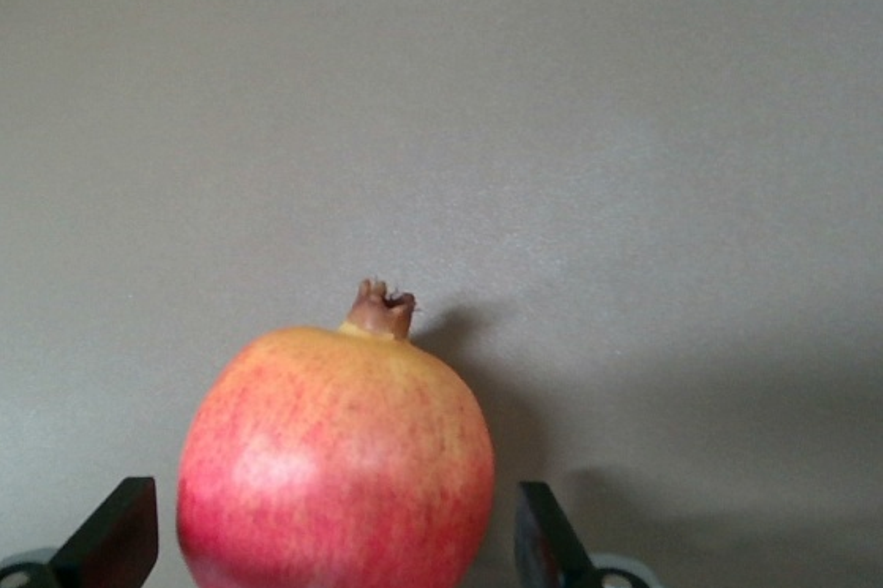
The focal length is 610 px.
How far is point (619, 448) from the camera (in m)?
0.16
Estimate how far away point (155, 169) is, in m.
0.24
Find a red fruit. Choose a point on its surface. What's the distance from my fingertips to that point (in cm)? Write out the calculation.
Where the fingertips would meet: at (341, 495), depth ≈ 16.4 cm
Red fruit: at (337, 484), depth ≈ 12.0 cm
Forward = object depth - fingertip depth = 12.0 - 16.4 = -4.4 cm
Right of the fingertips ≈ 0.2 cm
Down from the fingertips ≈ -1.8 cm
Distance = √(forward² + right² + down²) = √((-4.4)² + 0.2² + (-1.8)²) = 4.8 cm
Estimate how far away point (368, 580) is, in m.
0.12
